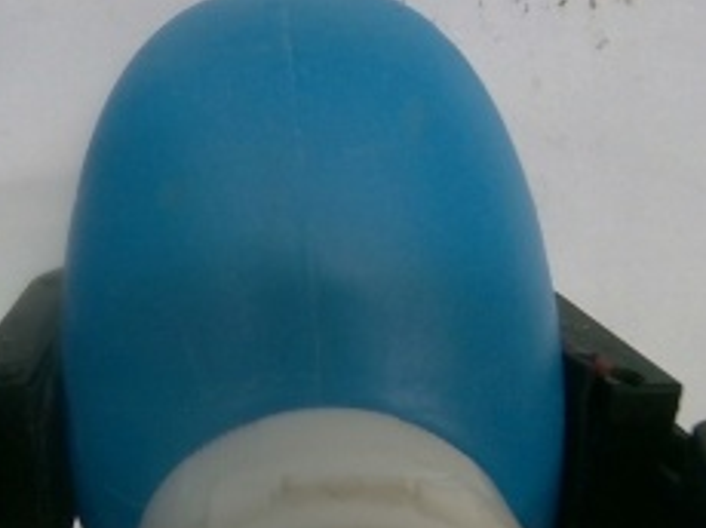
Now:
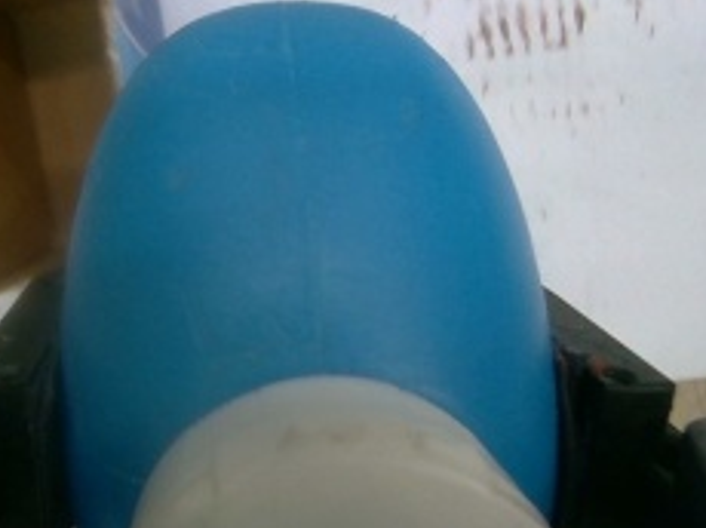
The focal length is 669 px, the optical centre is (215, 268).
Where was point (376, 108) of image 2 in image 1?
moved
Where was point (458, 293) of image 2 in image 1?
moved
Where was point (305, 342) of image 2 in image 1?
moved
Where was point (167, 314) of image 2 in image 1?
moved
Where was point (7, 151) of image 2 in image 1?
out of view
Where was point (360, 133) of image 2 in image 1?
moved
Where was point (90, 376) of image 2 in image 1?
on the gripper
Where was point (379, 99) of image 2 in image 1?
moved
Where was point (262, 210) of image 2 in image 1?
moved
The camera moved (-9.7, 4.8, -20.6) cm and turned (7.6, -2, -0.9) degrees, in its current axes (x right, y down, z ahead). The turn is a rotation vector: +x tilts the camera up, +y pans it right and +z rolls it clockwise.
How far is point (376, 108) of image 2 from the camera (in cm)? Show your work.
Match in image 1: it moved, so can't triangulate
Depth by eye ≈ 8.0 cm
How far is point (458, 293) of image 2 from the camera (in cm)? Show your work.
Match in image 1: it moved, so can't triangulate
Depth by eye ≈ 7.5 cm
